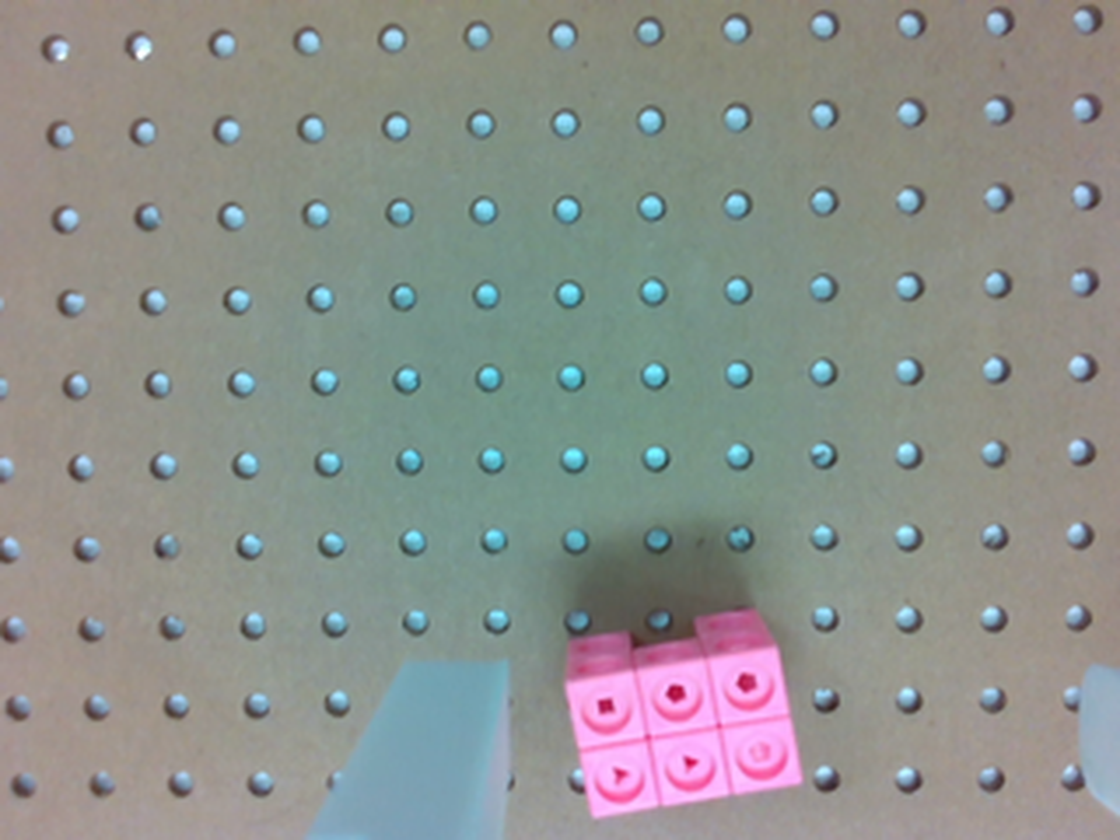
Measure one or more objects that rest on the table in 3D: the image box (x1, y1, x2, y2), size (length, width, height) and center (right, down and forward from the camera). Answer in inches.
pink plastic block: [696, 609, 791, 724]; [0.9, 0.8, 1.6]; [2.0, 2.7, 12.3] in
pink plastic block: [567, 634, 648, 749]; [0.8, 0.8, 1.6]; [0.5, 3.0, 12.3] in

